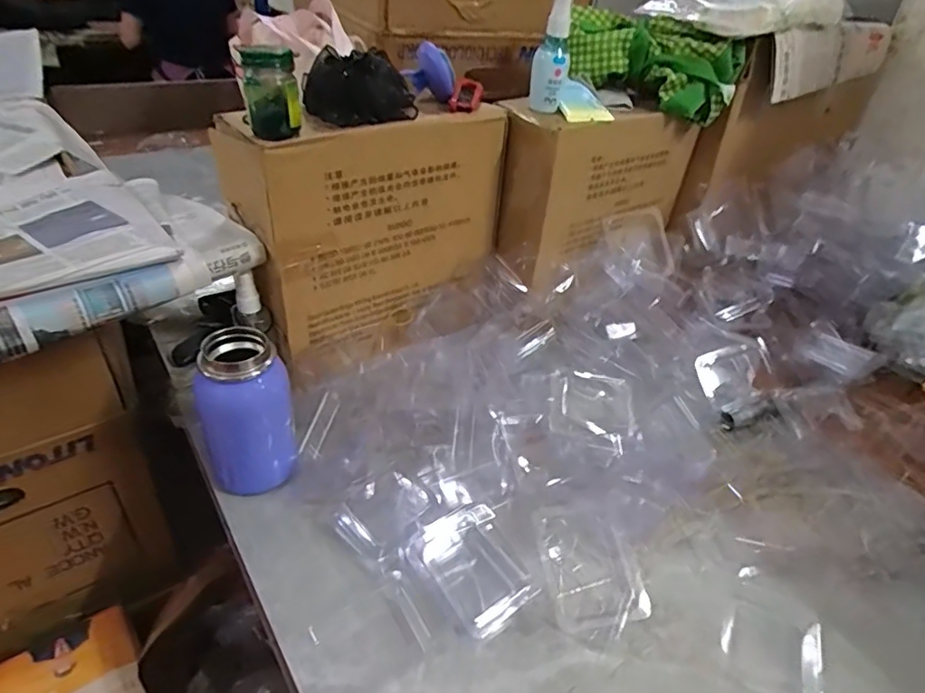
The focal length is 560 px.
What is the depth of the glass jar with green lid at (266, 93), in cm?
46.6
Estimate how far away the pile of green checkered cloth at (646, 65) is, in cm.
67.6
